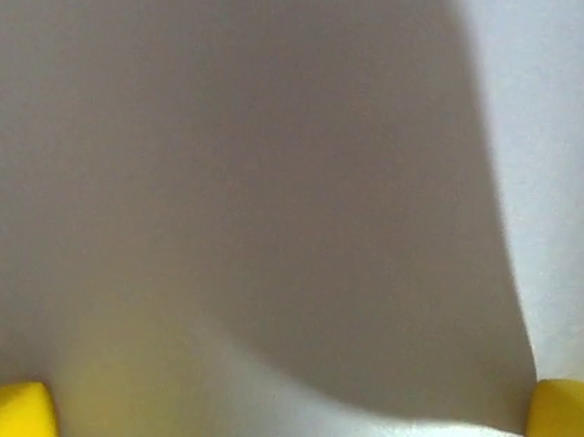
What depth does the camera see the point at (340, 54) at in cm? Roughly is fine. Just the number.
8
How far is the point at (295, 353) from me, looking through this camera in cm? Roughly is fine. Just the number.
9
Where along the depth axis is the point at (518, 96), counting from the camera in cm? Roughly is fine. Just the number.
8
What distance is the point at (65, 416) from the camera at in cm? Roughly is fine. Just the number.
9
